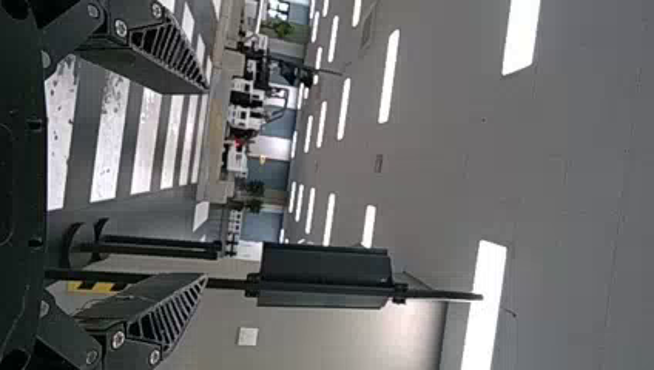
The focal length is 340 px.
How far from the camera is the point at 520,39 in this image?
221.5cm

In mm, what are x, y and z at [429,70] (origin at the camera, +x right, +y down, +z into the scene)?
(1071, -1194, 3491)

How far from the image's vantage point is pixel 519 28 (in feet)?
7.342

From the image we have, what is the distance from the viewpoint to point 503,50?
2.385m

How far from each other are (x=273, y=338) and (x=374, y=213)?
2.475 meters

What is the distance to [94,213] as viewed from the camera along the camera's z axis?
2338mm

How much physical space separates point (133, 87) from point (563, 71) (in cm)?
303.3

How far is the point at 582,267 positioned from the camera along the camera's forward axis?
5.246 feet

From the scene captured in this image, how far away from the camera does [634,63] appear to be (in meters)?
1.487

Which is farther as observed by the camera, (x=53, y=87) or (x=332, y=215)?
(x=332, y=215)

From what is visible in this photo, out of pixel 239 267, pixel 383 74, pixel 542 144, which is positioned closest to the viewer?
pixel 542 144

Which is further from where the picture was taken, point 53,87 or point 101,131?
point 101,131

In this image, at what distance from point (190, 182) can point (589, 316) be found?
17.839 feet

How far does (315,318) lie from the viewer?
95.89 inches

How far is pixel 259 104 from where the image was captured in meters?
9.819

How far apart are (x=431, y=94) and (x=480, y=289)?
196.5 centimetres

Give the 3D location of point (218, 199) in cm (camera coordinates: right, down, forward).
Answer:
(-219.2, 32.2, 670.2)

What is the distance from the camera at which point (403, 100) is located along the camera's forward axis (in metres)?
4.075

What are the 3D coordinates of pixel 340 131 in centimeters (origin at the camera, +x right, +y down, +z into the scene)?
(26.2, -107.5, 691.9)

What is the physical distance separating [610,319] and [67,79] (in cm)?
293.1

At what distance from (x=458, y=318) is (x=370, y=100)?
3.701 meters

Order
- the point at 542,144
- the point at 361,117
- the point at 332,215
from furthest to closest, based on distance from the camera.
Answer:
the point at 332,215 → the point at 361,117 → the point at 542,144

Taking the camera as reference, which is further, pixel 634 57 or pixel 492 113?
pixel 492 113
